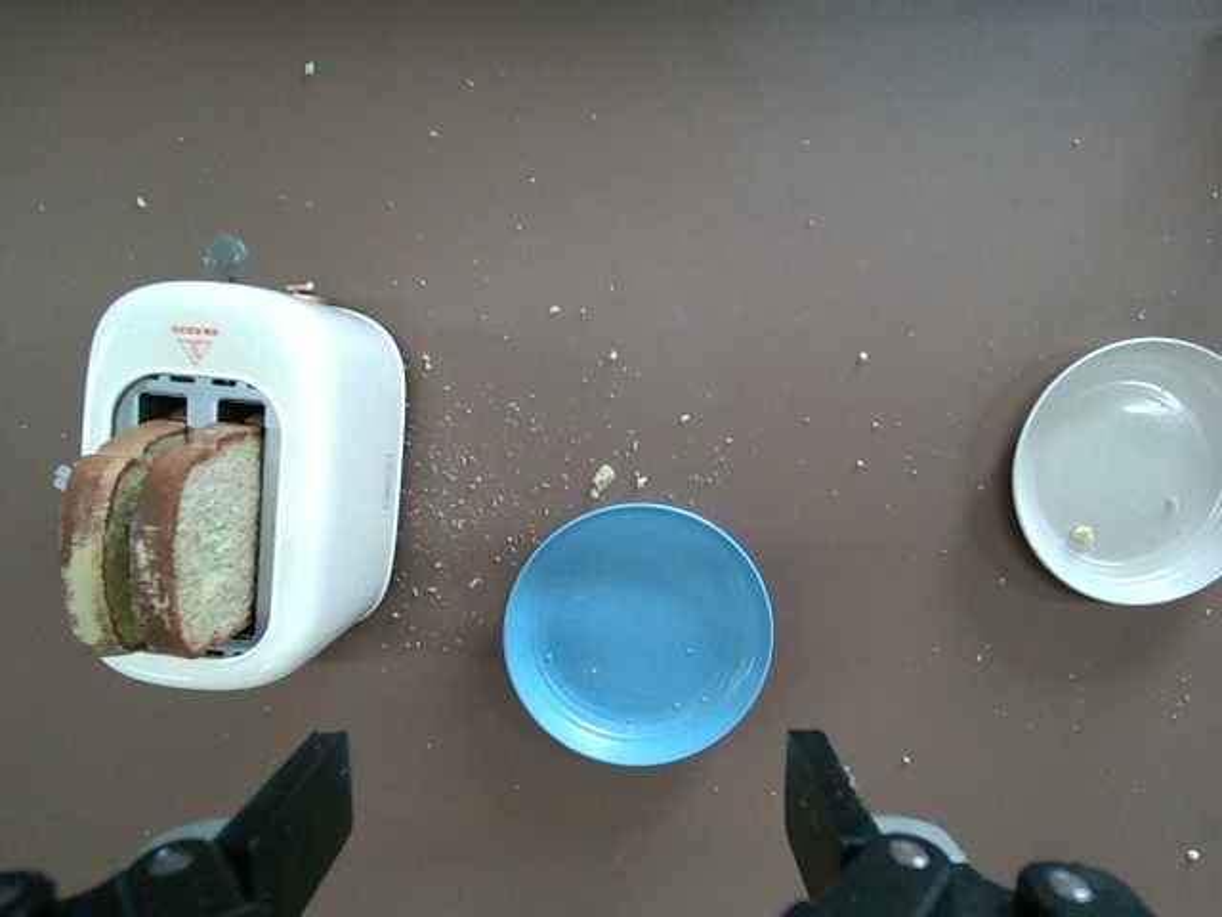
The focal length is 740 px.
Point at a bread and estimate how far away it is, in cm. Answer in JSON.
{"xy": [107, 478], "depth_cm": 33.1}
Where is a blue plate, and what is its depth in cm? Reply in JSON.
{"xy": [638, 616], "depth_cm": 55.9}
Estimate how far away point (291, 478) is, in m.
0.389
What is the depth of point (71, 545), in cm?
32.5
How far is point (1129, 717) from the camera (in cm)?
57.7
